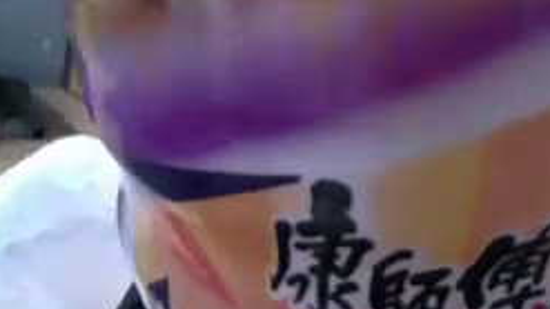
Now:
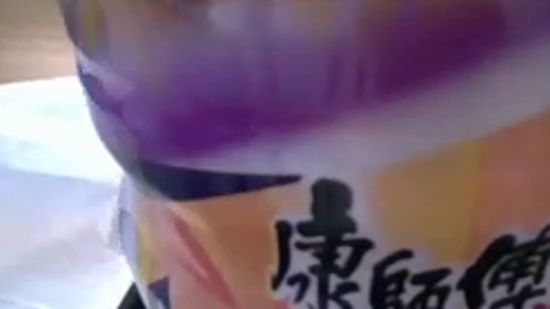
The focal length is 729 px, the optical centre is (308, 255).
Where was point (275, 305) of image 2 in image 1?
on the gripper
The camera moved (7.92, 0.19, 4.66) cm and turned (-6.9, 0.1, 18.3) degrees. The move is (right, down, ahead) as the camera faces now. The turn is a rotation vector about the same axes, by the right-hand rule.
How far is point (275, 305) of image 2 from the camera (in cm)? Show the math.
Same point in image 1: it moves with the camera, so can't triangulate
Depth ≈ 6.8 cm
